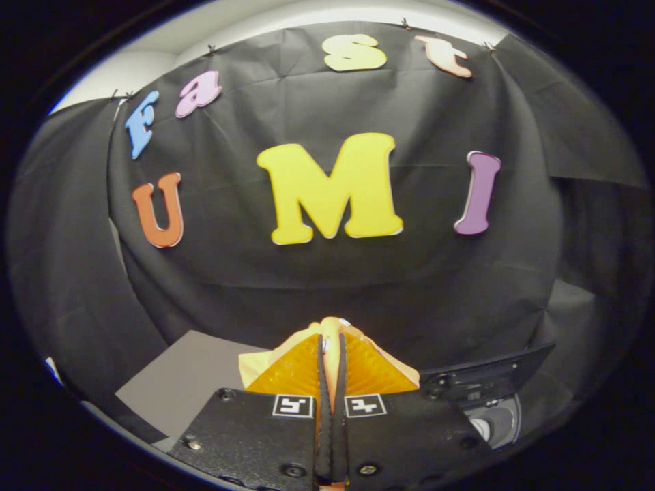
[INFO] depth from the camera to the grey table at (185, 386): 22.6 cm.
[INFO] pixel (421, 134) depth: 46.0 cm.
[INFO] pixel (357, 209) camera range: 54.0 cm.
